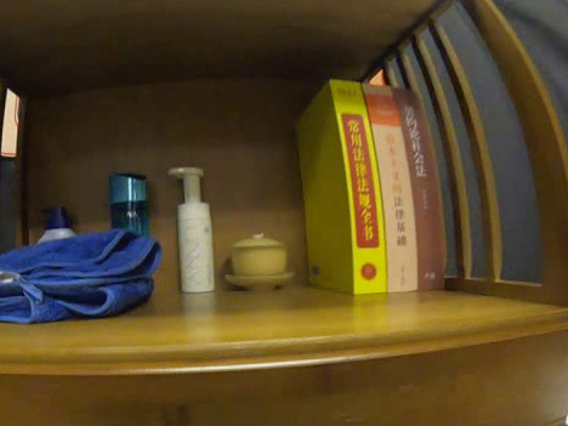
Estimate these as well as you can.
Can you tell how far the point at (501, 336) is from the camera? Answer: 25 cm
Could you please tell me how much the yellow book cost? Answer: I'm sorry, but the photo doesn't show what the book cost.
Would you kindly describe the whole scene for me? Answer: The photo shows a wooden shelf with several items on it. A folded blue cloth lies on the left in front of some bottles, with a white pump bottle and a small yellowish lidded cup near the middle. Three thick books with Chinese writing on their spines stand upright on the right, beside wooden slats.
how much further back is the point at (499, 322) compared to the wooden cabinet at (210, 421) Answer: 6 cm
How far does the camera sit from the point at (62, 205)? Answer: 64 cm
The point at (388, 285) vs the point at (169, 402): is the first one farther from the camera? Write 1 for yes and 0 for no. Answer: 1
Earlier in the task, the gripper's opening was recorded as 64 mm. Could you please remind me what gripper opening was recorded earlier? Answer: 64 mm
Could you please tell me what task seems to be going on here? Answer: Possibly tidying a shelf
